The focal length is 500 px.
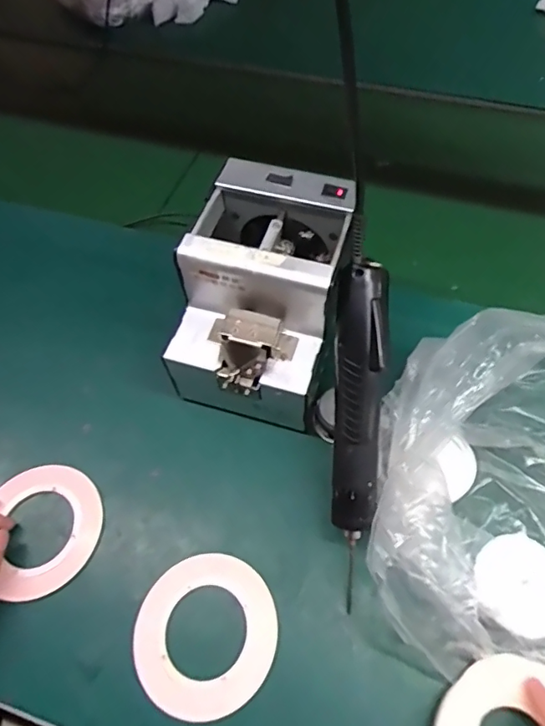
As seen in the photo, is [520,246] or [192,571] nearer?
[192,571]

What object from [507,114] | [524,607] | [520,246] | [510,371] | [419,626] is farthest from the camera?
[507,114]

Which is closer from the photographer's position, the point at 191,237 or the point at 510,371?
the point at 510,371

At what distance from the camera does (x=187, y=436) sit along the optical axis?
0.47 meters

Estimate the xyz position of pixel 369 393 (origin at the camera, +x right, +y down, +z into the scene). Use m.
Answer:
(0.073, 0.022, 0.373)

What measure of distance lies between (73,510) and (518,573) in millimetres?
360

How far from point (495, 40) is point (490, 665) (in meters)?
0.98

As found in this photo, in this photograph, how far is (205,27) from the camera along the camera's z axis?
0.89 meters

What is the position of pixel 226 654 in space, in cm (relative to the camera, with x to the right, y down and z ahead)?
(-3.2, 20.9, 38.3)

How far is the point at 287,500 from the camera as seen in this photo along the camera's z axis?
435mm

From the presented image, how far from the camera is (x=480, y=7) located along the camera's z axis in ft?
2.91

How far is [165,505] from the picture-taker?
0.44 m

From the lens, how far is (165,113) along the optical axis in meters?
0.97

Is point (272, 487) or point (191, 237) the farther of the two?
point (272, 487)

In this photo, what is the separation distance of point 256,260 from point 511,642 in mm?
333

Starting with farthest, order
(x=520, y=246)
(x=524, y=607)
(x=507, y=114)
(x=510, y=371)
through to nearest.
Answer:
1. (x=507, y=114)
2. (x=520, y=246)
3. (x=524, y=607)
4. (x=510, y=371)

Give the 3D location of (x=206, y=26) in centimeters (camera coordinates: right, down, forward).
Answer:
(-12.3, -62.4, 88.7)

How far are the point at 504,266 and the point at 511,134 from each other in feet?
0.84

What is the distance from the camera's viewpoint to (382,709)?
363mm

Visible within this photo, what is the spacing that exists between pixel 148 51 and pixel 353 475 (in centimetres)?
82.5

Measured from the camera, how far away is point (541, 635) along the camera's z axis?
369 mm

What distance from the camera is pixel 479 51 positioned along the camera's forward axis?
880 millimetres

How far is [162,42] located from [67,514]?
806mm
